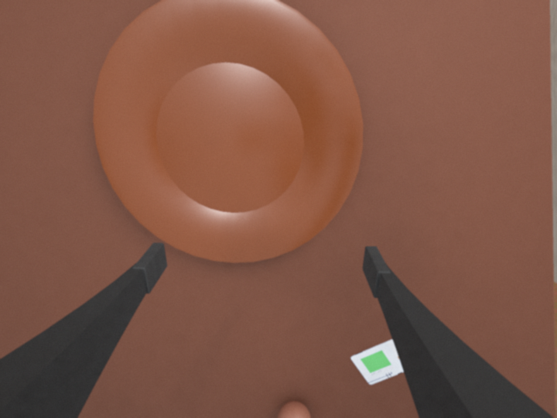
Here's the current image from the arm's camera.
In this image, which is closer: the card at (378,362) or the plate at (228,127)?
plate

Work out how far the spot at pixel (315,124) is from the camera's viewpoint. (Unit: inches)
10.7

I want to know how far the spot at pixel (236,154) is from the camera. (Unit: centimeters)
28.7

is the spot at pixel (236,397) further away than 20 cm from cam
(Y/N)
Y

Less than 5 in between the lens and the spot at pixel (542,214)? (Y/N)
N

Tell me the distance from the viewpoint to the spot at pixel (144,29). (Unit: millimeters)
243

